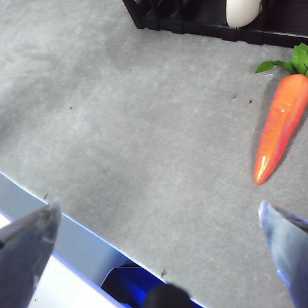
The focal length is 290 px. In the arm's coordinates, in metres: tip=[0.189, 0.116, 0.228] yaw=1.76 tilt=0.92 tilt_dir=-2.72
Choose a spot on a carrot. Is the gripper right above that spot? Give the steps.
Carrot: pixel (283, 125)
Where the gripper would land: (218, 271)
Gap right in the image ≈ 0.093 m
Gap up in the image ≈ 0.152 m
Image right, in the arm's axes = (cos(yaw), sin(yaw)) = (cos(1.76), sin(1.76)) = (-0.188, 0.982)
Image up, in the arm's axes = (-sin(yaw), cos(yaw)) = (-0.982, -0.188)
Move = gap right × image right + gap up × image up = 0.093 × (-0.188, 0.982) + 0.152 × (-0.982, -0.188) = (-0.167, 0.063) m
Target = tip + move = (0.189, 0.116) + (-0.167, 0.063) = (0.022, 0.179) m
Length of the move = √((-0.167)² + 0.063²) = 0.178 m
Lined up (within 0.02 m)? 0.178 ≥ 0.02, so no
